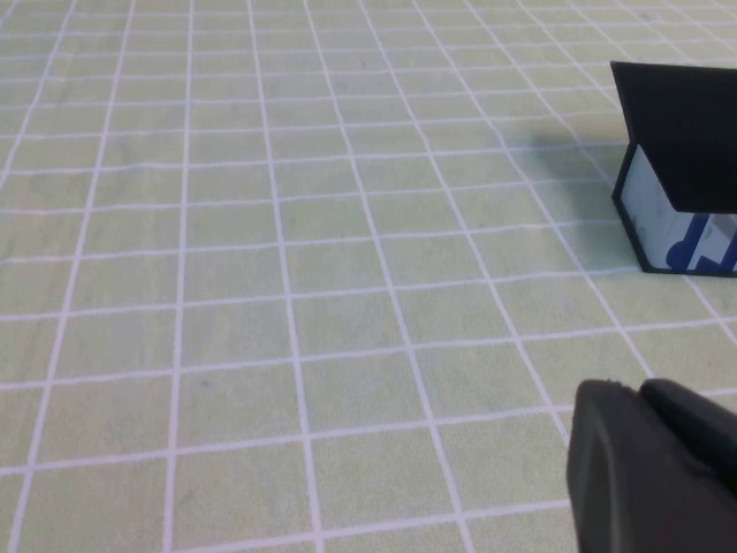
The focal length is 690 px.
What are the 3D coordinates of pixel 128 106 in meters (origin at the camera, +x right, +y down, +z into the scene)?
(-0.156, -0.119, 0.462)

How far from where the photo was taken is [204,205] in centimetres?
38.0

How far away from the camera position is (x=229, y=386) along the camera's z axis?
0.283 metres

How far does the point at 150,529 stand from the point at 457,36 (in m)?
0.473

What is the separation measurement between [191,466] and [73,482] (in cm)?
4.1

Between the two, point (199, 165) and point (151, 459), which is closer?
point (151, 459)

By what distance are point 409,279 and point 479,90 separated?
0.729ft

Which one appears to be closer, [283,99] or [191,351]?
[191,351]

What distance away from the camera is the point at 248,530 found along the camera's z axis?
235 mm

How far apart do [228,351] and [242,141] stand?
183 millimetres

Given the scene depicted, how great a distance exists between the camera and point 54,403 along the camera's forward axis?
273 millimetres

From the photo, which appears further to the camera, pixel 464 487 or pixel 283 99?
pixel 283 99

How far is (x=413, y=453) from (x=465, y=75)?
0.344m

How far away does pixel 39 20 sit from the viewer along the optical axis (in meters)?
0.569

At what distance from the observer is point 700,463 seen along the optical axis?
8.6cm

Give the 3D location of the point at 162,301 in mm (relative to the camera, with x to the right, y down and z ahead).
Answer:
(-92, 7, 320)

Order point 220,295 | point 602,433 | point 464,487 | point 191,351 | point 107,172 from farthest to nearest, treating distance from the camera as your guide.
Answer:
point 107,172
point 220,295
point 191,351
point 464,487
point 602,433

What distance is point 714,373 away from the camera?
11.72 inches

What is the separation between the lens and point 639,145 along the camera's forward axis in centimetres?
36.6

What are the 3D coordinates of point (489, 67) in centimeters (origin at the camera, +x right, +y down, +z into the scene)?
(9.6, -16.7, 53.2)

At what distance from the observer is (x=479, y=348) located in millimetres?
304

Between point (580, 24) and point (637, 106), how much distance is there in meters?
0.261

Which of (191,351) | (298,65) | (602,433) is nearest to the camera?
(602,433)
